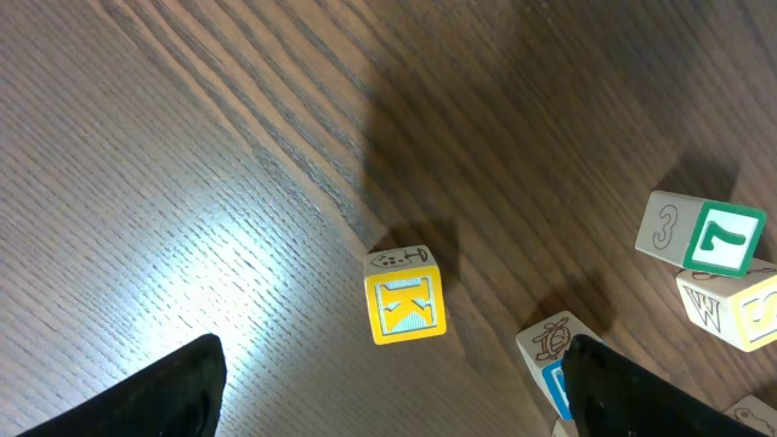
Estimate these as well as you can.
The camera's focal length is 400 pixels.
If the right side of the image is trimmed away right up to the gripper, is the white cube at (543, 340) removed?

Yes.

If I'm looking into the lens and want the wooden cube at (403, 284) moved next to the white cube at (543, 340), do I move it to my right or left?

Left.

